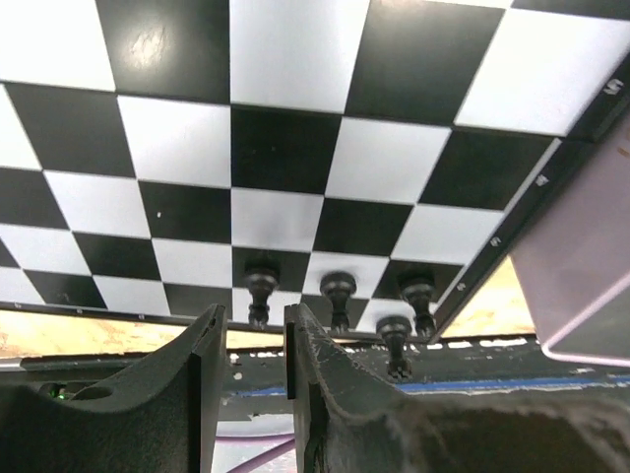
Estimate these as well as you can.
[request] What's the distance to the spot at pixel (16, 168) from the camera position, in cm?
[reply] 13.3 cm
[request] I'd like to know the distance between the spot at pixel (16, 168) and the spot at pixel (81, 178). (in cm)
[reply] 2.1 cm
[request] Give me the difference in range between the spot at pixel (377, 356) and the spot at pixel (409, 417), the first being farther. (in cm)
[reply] 24.5 cm
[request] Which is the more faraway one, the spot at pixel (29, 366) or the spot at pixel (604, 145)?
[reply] The spot at pixel (29, 366)
